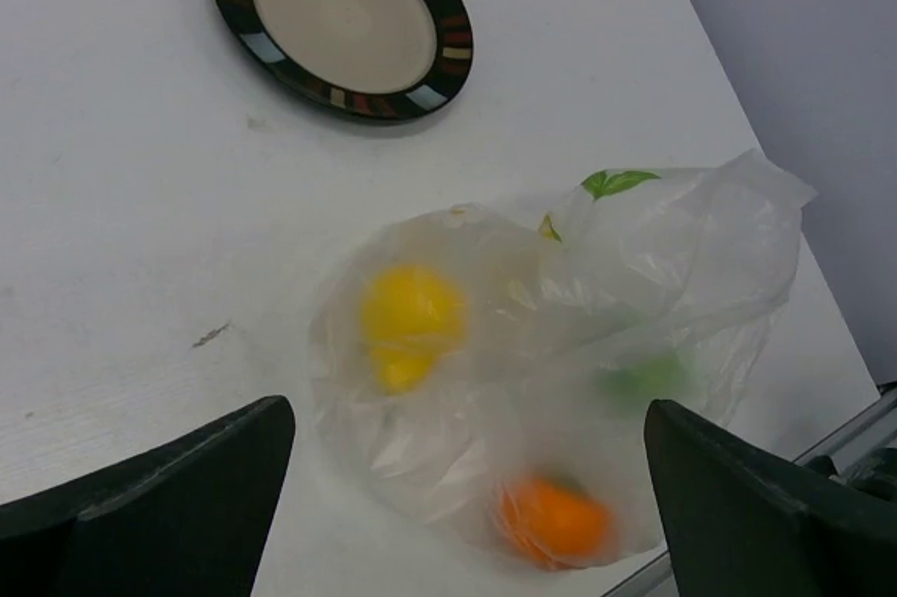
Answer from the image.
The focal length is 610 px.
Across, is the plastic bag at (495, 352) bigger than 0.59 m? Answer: No
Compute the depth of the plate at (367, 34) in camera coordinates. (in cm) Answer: 53.1 cm
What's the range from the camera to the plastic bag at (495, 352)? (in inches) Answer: 19.1 in
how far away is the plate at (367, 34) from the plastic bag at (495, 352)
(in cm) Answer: 30.4 cm
